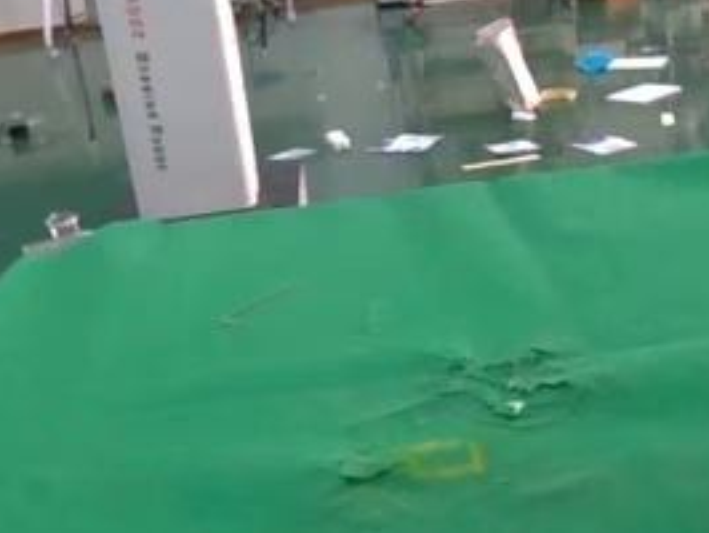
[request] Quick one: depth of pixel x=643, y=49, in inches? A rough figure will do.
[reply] Roughly 156 inches.
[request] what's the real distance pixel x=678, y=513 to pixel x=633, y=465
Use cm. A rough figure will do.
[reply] Around 4 centimetres, point to point.
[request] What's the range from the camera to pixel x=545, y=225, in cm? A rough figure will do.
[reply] Roughly 72 centimetres.
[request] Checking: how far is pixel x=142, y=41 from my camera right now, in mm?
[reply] 2115 millimetres, roughly.
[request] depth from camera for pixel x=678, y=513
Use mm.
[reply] Maybe 410 millimetres.
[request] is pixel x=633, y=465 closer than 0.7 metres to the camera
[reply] yes
